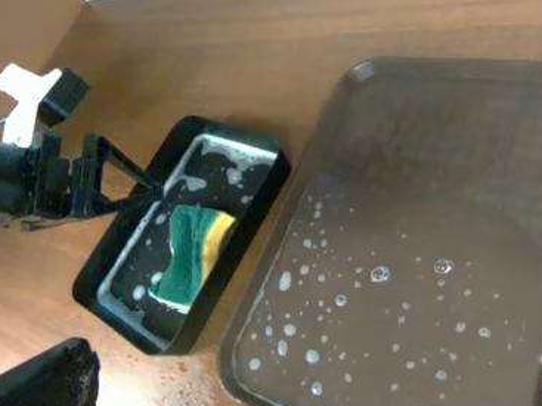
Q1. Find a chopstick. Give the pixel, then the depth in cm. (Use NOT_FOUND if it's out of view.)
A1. NOT_FOUND

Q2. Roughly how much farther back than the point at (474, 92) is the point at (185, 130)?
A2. The depth offset of the point at (185, 130) relative to the point at (474, 92) is 16.8 cm.

